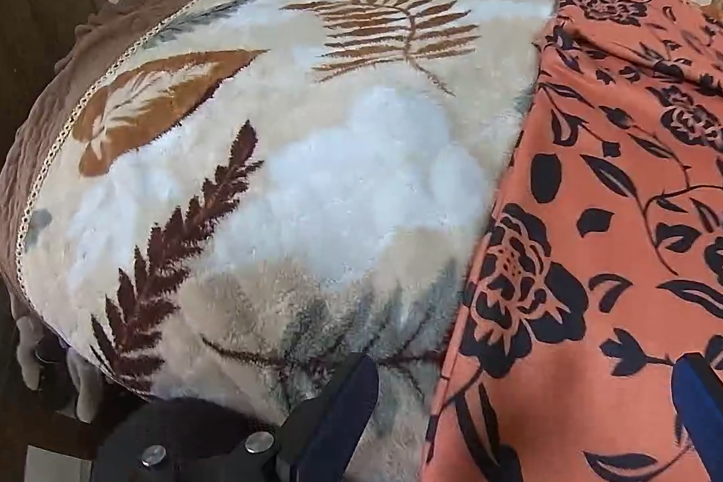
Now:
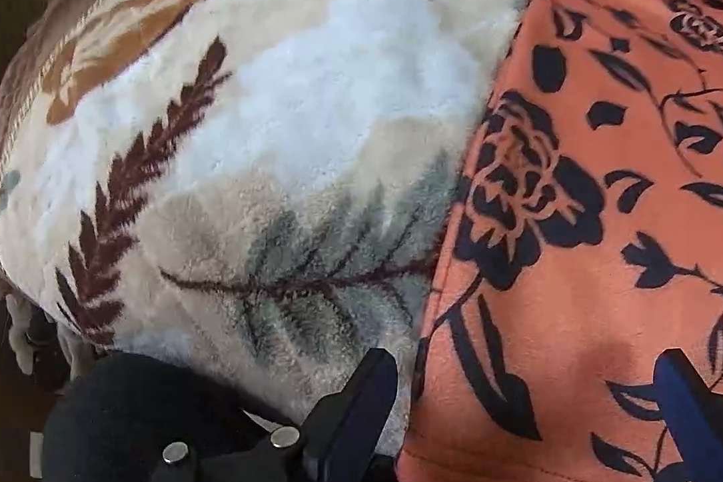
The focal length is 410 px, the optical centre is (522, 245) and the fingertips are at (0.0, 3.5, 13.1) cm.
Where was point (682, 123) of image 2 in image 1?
[663, 224]
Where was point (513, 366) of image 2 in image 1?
[506, 439]
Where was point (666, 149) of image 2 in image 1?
[646, 251]
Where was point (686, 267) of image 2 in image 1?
[657, 356]
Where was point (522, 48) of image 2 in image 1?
[522, 158]
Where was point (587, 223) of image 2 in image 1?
[572, 321]
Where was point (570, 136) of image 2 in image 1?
[561, 243]
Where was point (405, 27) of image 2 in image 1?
[419, 136]
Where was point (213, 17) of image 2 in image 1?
[242, 98]
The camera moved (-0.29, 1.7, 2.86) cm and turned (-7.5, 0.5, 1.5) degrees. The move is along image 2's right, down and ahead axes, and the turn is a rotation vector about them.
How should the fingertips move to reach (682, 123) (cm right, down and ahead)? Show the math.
In image 1: (663, 224)
Lens distortion: too large to triangulate
Estimated depth: about 17.4 cm
Right of the camera: about 7.4 cm
Down from the camera: about -5.7 cm
Offset = (right, down, depth) - fingertips = (7.4, -5.7, 17.4) - (0.0, 3.5, 13.1) = (7.4, -9.2, 4.3) cm
Is that point where the fingertips would close? no
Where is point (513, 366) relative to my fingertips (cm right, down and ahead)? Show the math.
In image 1: (506, 439)
Lens distortion: too large to triangulate
Estimated depth: about 12.6 cm
Right of the camera = (x - centre x) * depth / focal length = (513 - 522) * 12.6 / 410 = -0.3 cm
Down from the camera = (y - centre y) * depth / focal length = (366 - 245) * 12.6 / 410 = 3.7 cm
Offset = (right, down, depth) - fingertips = (-0.3, 3.7, 12.6) - (0.0, 3.5, 13.1) = (-0.3, 0.2, -0.5) cm
Is that point where the fingertips would close? yes
